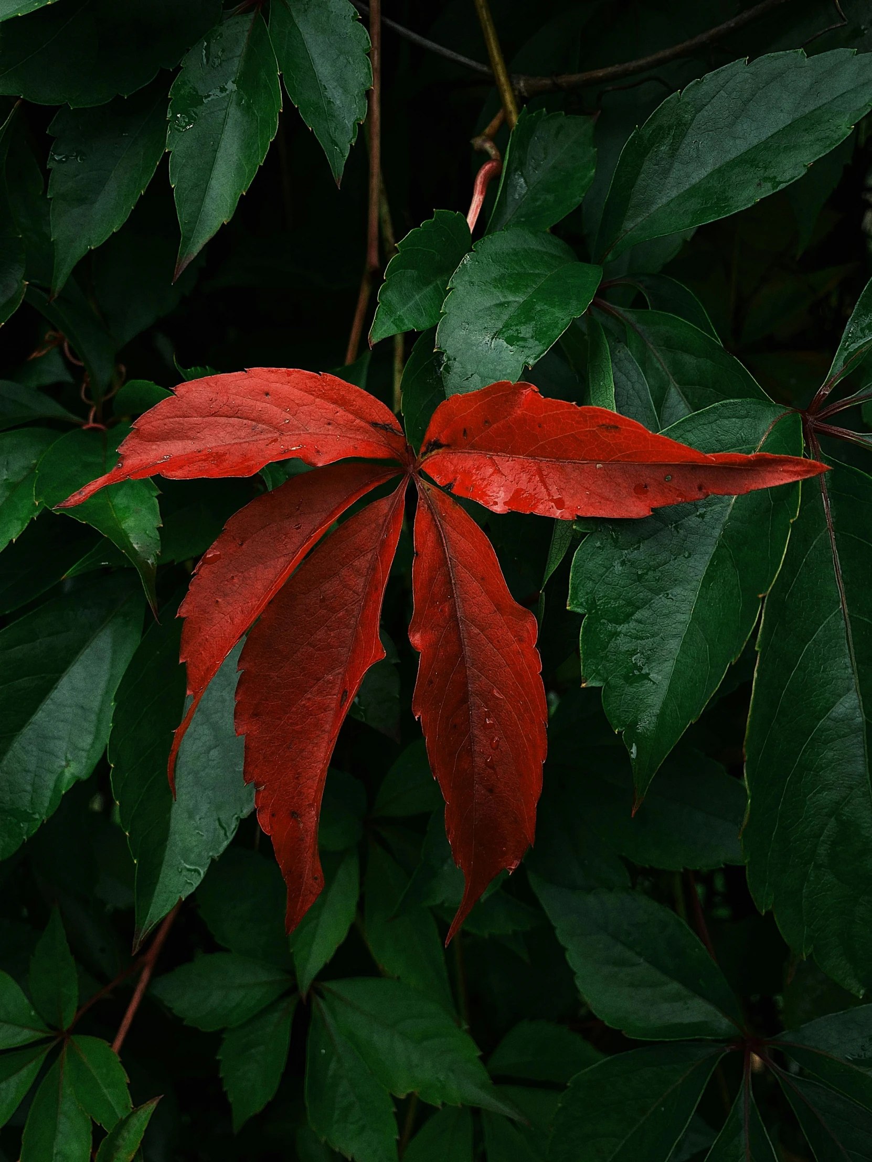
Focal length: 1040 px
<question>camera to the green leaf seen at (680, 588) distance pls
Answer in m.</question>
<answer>0.223m.</answer>
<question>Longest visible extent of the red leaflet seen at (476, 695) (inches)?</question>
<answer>3.5in.</answer>
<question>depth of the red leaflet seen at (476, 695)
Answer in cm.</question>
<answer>21.0cm.</answer>
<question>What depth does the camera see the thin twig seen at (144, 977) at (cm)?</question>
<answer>31.7cm.</answer>
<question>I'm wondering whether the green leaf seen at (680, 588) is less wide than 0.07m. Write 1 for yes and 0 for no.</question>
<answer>1</answer>
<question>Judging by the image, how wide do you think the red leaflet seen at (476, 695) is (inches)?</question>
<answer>1.0in.</answer>
